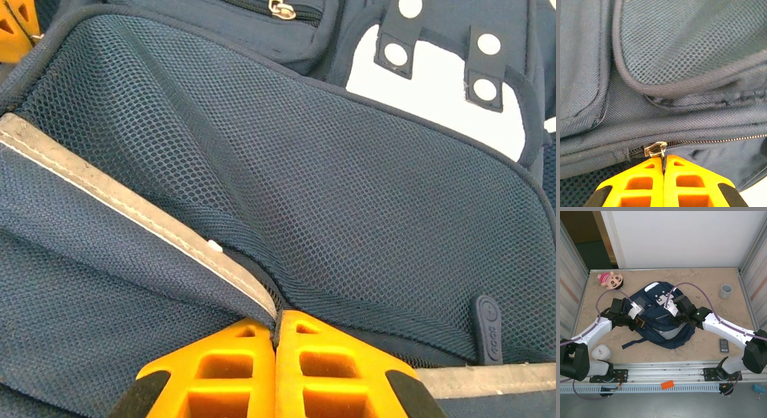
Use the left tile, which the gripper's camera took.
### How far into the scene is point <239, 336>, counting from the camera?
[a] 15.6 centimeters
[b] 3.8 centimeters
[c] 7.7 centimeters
c

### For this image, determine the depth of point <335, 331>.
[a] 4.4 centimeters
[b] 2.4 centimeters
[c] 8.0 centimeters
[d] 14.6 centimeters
c

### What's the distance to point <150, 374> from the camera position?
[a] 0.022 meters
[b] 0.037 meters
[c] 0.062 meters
c

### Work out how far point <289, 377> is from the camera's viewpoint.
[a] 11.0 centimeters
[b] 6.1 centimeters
b

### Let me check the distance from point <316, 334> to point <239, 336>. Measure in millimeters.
18 millimeters

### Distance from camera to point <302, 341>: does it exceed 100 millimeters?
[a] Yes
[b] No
b

